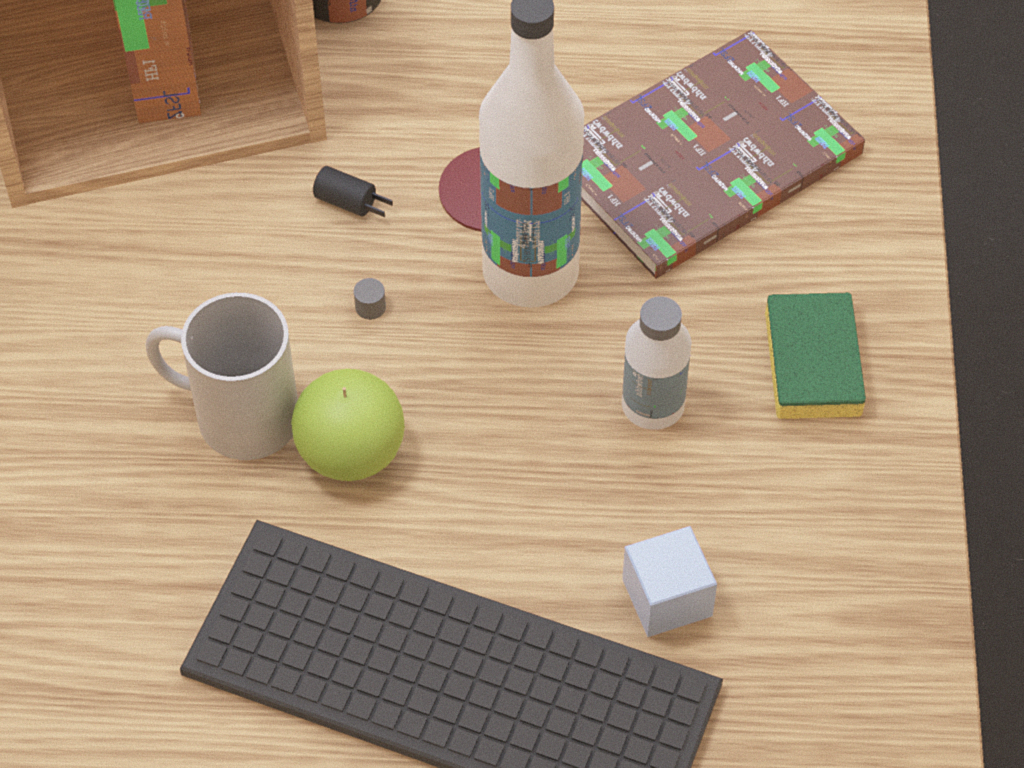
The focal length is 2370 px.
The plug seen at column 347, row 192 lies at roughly six feet from the camera.
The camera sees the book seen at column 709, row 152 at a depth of six feet.
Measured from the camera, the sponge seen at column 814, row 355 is six feet away.
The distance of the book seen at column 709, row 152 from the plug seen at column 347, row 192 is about one foot.
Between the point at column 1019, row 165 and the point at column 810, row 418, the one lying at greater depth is the point at column 1019, row 165.
